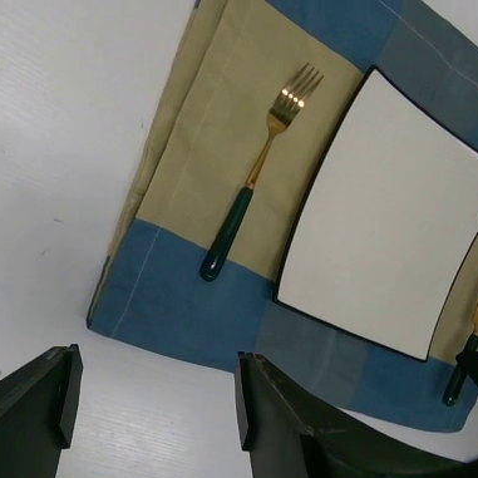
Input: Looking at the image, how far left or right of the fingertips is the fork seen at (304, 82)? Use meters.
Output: right 0.11
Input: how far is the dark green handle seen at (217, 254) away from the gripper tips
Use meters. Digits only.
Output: 0.27
